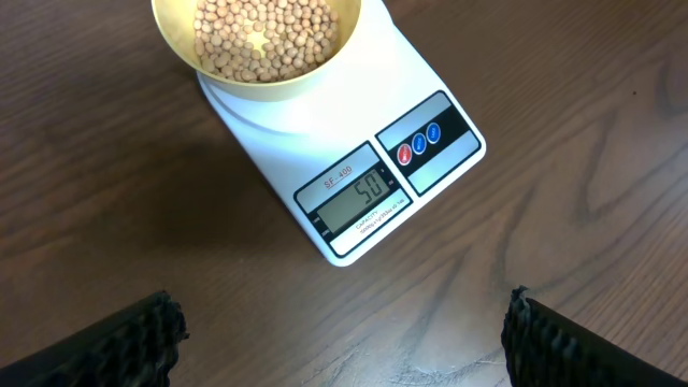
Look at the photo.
Question: How far are the gripper fingertips from the display, in centimetres? Leave out the unit.
Answer: 15.5

Question: hmm, the pale yellow bowl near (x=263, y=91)... left of my hand or right?
Answer: left

Question: How far ahead, along the approach direction, is the scale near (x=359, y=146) from the gripper fingers, in centimetres? Leave out the unit.
Answer: 16.6

Question: side-to-side offset of the scale from fingertips
Report lengths in centimetres.
Answer: 0.9 to the right

Question: What forward distance along the approach axis separates the fingertips from the pale yellow bowl, in centimetres? Leave out the unit.
Answer: 12.9

